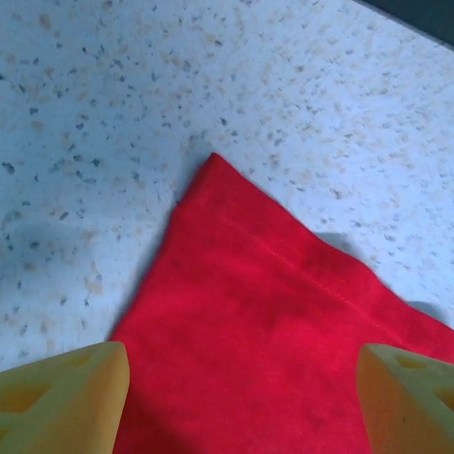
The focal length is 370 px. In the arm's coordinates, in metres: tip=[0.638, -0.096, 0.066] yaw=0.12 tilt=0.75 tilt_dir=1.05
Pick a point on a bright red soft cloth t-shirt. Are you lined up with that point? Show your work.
Bright red soft cloth t-shirt: at (246, 326)
Where the gripper would land if lowered vertically: (179, 333)
Error right in the picture ≈ 0.028 m
Error up in the picture ≈ 0.001 m
Picture right, in the arm's axes = (cos(yaw), sin(yaw)) = (cos(0.12), sin(0.12)) = (0.993, 0.120)
Picture up, in the arm's axes = (-sin(yaw), cos(yaw)) = (-0.120, 0.993)
Move = error right × picture right + error up × picture up = 0.028 × (0.993, 0.120) + 0.001 × (-0.120, 0.993) = (0.028, 0.004) m
New position = tip + move = (0.638, -0.096) + (0.028, 0.004) = (0.666, -0.092) m
Length of the move = √(0.028² + 0.004²) = 0.028 m
Lined up (within 0.02 m)? 0.028 ≥ 0.02, so no
